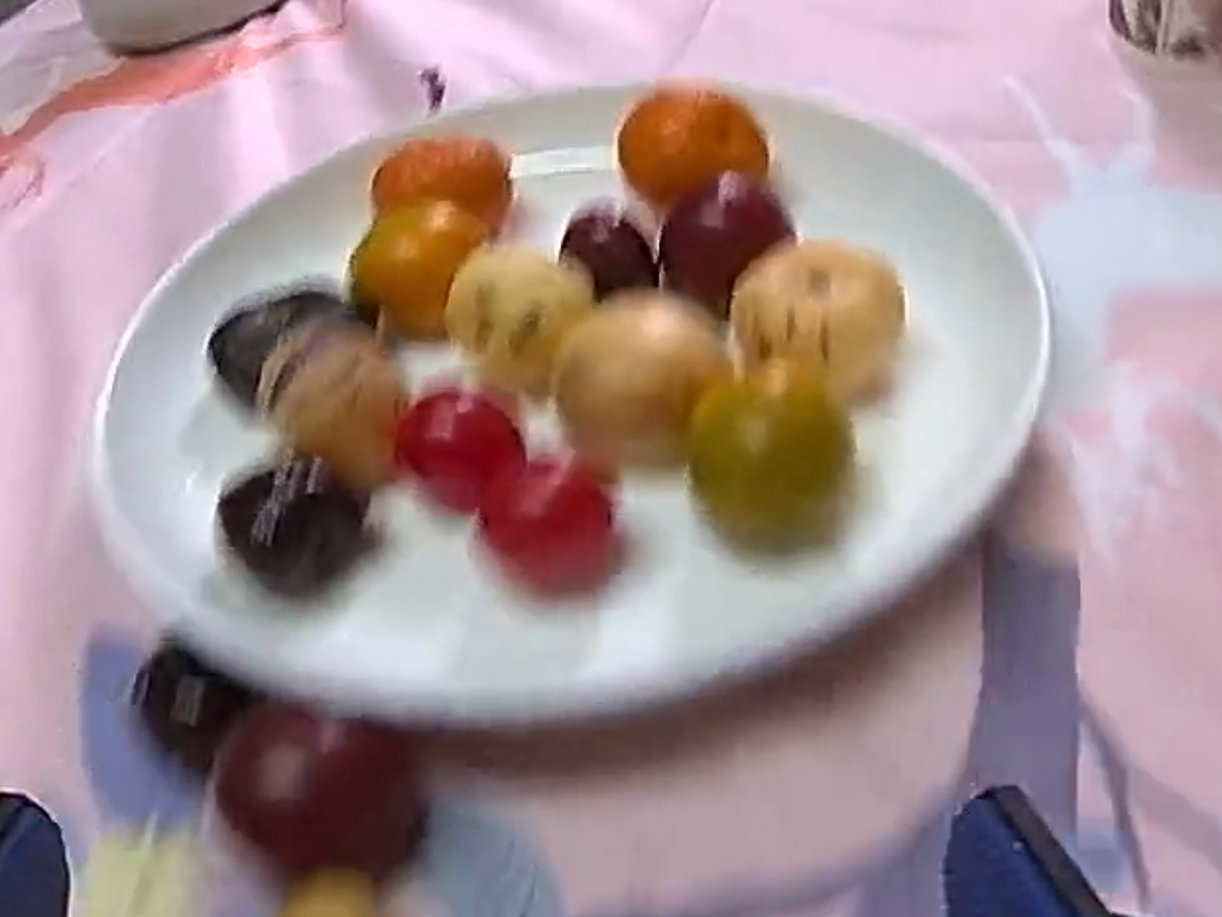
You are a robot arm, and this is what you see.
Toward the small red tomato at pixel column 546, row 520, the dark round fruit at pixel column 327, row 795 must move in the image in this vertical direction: up.
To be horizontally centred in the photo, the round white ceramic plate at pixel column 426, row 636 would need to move right.
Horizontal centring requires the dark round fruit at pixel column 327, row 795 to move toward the right.
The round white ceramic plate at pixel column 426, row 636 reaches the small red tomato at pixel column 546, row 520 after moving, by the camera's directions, 1 inch to the right, 1 inch up and 1 inch back.
